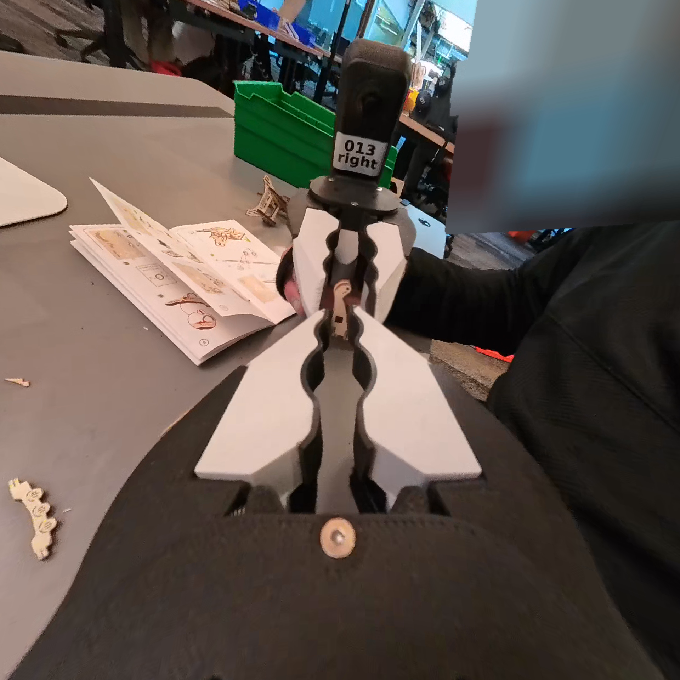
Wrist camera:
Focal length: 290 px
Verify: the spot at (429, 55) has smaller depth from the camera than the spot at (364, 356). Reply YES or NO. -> NO
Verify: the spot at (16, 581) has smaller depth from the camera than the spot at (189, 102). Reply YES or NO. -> YES
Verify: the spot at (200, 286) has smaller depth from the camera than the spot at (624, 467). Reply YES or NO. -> NO
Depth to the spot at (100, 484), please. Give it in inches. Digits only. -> 6.1
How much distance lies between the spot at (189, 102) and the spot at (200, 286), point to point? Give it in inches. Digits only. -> 25.0
